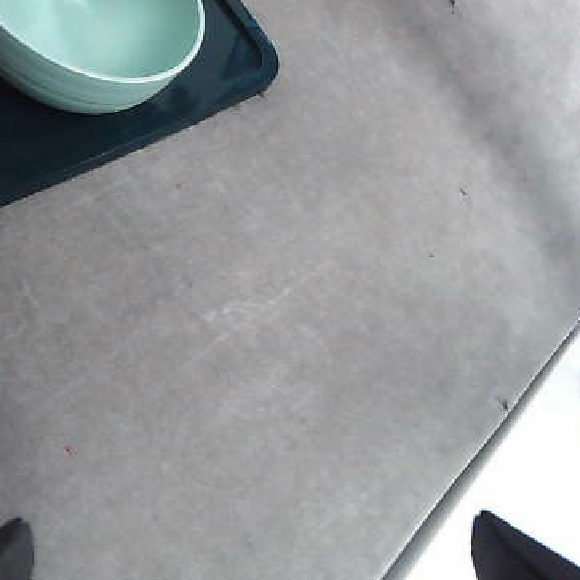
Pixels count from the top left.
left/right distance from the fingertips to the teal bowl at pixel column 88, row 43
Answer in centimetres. Laterally, the teal bowl at pixel column 88, row 43 lies away from the gripper tips by 9.1 cm to the left.
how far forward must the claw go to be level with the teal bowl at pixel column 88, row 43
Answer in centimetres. The forward distance from the fingertips along the gripper's pointing direction to the teal bowl at pixel column 88, row 43 is 32.3 cm.
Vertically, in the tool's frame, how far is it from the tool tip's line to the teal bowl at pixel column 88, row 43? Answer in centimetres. Measured in the wrist cam image, the teal bowl at pixel column 88, row 43's vertical distance from the end effector's aim line is 9.3 cm up.
